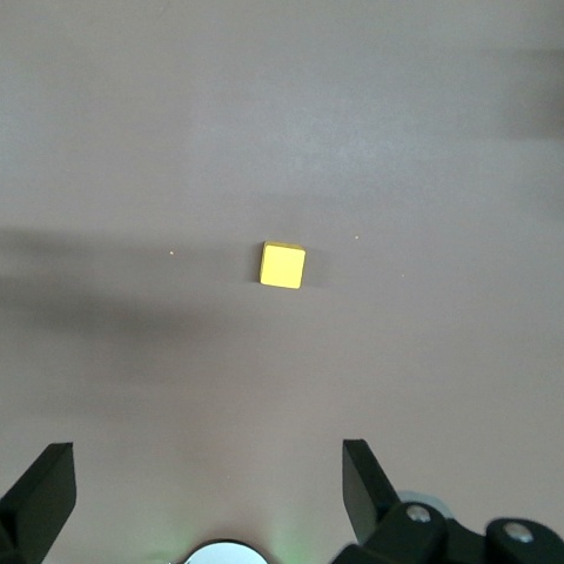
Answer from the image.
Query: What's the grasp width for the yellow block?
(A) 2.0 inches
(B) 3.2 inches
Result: A
